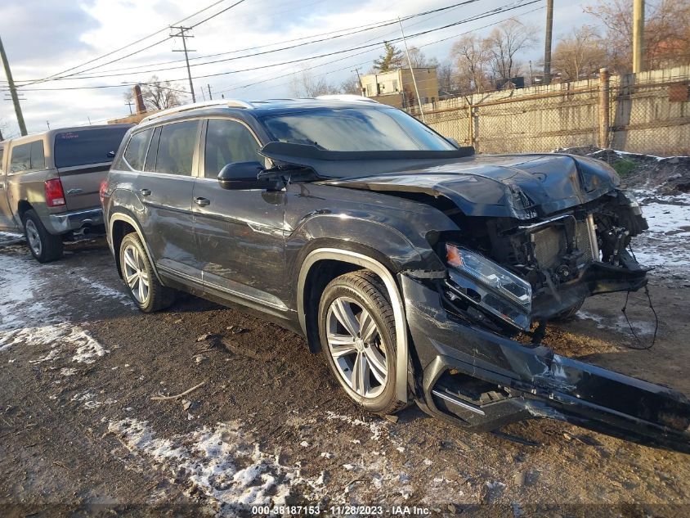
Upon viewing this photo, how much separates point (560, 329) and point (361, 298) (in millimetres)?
2067

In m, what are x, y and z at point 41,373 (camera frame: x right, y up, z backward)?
(-2.46, -0.93, -4.25)

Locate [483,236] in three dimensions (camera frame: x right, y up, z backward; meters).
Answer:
(0.77, 0.13, -2.92)

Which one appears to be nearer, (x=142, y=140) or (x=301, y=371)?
(x=301, y=371)

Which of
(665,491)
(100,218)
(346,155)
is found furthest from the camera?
(100,218)

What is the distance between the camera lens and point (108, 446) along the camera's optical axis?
3.14 m

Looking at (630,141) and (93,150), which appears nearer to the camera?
(93,150)

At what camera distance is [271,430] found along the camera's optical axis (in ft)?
10.3

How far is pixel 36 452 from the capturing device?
10.3 feet

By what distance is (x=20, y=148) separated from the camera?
349 inches

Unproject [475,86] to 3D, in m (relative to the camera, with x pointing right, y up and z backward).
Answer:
(13.27, 17.55, -53.33)

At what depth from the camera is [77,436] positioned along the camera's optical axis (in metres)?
3.28

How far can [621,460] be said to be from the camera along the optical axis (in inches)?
104

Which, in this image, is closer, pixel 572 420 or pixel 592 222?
pixel 572 420

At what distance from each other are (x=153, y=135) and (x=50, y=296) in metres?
2.75

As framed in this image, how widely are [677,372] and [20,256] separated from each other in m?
10.2

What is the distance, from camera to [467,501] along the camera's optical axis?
7.98 feet

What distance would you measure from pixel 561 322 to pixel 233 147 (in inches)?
118

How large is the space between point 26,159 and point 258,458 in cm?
800

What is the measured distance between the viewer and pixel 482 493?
247cm

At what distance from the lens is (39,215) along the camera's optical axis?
8.25 m

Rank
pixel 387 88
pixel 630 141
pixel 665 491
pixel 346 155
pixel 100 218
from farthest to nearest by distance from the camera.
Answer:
pixel 387 88 > pixel 630 141 > pixel 100 218 > pixel 346 155 > pixel 665 491

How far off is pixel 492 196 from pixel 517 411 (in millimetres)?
1081
